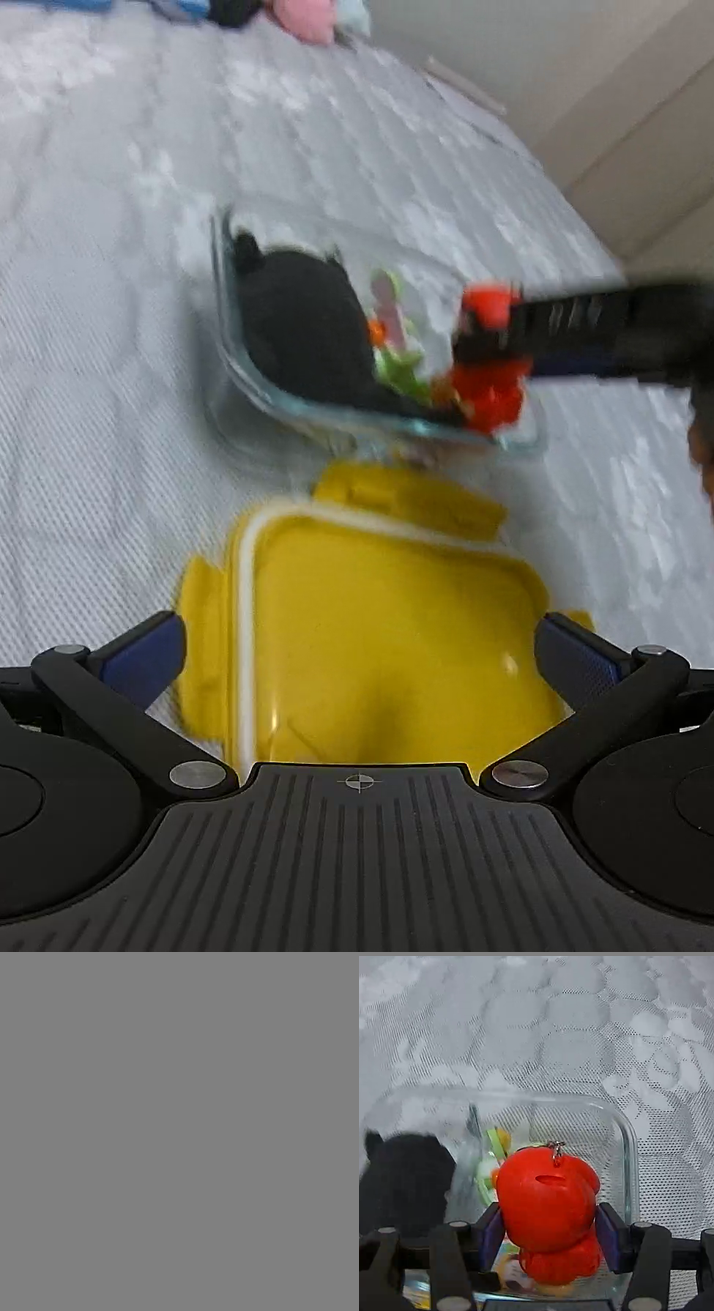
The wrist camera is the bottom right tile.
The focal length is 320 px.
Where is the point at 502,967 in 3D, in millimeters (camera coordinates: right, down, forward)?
(-49, -230, 409)

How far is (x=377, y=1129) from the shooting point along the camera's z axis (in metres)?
0.270

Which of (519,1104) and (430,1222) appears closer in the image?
(430,1222)

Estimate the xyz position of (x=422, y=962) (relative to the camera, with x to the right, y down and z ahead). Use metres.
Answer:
(-0.174, -0.260, 0.426)

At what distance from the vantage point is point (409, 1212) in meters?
0.178

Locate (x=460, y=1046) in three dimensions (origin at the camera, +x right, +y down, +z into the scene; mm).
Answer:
(-79, -90, 324)

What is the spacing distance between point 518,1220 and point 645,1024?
29.4cm

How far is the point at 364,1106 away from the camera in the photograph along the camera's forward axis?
11.18 inches

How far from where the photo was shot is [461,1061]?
0.311m

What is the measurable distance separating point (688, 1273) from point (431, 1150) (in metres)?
0.191

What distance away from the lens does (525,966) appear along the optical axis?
40.8 centimetres

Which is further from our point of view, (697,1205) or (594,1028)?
(594,1028)

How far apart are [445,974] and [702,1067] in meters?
0.348

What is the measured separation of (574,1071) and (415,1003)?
22.4cm

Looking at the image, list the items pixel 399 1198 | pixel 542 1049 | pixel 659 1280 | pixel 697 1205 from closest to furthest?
pixel 659 1280 → pixel 399 1198 → pixel 697 1205 → pixel 542 1049

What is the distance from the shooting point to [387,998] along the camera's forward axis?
0.378 m

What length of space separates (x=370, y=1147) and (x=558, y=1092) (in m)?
0.165

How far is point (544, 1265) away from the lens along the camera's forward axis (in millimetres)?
139

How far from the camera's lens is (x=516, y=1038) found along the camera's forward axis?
328 mm

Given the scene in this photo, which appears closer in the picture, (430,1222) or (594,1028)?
(430,1222)

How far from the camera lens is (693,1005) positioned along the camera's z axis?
36.6cm

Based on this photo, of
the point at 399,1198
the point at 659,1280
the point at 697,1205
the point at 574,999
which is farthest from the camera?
the point at 574,999

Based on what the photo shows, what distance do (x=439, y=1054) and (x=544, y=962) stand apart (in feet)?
0.719
